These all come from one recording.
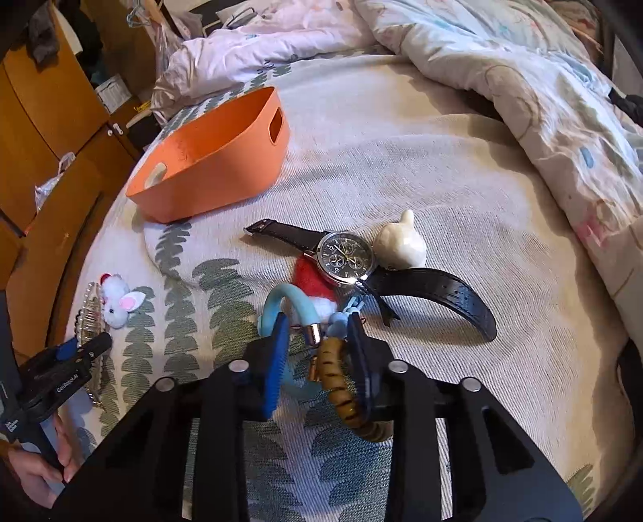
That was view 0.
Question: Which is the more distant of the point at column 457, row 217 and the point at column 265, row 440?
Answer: point at column 457, row 217

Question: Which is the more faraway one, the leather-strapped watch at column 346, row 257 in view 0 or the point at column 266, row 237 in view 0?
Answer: point at column 266, row 237 in view 0

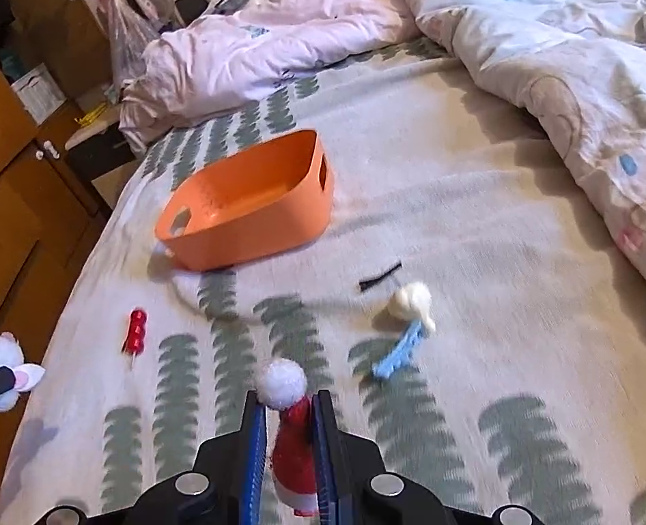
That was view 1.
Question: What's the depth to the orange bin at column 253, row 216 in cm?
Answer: 39.2

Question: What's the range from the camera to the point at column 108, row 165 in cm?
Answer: 144.3

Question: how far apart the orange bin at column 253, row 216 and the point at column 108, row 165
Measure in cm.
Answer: 133.0

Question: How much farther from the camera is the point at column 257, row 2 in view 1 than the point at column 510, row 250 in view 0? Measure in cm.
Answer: 75.4

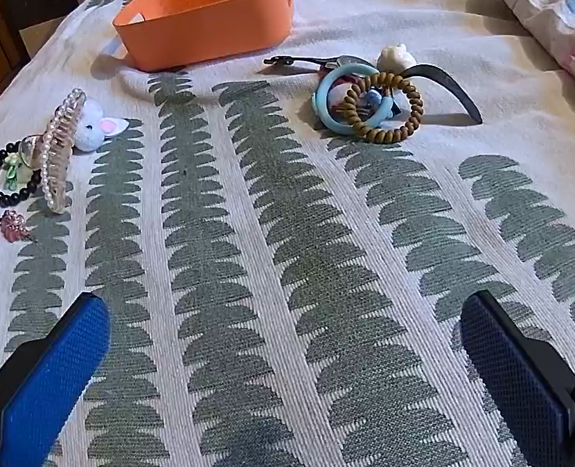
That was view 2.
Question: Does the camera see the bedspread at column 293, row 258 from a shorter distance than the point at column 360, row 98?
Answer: Yes.

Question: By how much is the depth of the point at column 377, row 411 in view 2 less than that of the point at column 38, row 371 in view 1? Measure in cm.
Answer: 8.5

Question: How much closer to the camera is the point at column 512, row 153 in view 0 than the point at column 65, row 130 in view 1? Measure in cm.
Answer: 128.2

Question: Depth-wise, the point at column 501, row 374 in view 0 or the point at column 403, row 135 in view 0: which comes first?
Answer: point at column 501, row 374 in view 0

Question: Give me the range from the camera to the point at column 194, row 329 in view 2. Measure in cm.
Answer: 22.2

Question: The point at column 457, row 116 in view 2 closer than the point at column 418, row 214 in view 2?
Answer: No.

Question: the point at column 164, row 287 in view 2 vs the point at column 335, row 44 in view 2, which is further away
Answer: point at column 335, row 44 in view 2

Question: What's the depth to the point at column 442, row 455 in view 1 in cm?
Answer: 22.8

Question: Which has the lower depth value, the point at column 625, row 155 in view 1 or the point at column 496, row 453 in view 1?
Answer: point at column 496, row 453 in view 1

